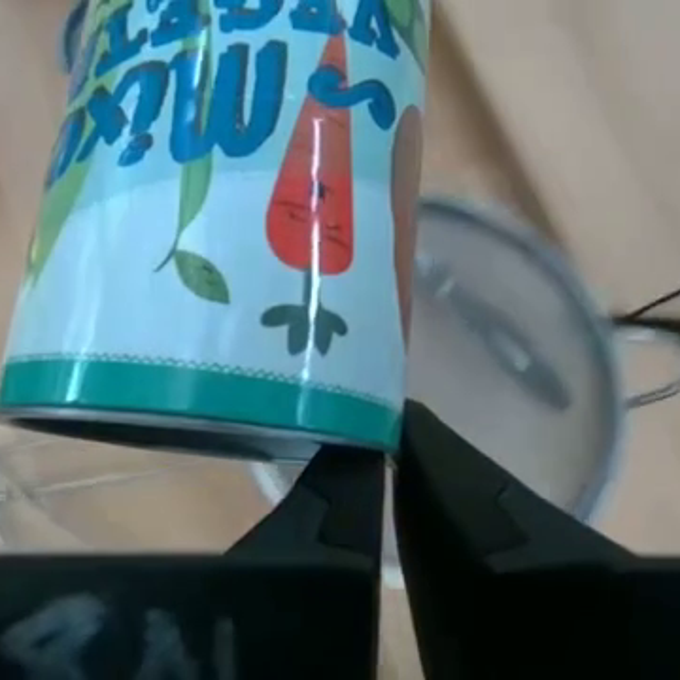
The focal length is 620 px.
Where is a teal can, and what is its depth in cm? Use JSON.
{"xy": [225, 208], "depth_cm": 7.9}
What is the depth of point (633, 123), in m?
0.28
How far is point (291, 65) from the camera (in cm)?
8.6
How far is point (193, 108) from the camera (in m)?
0.08
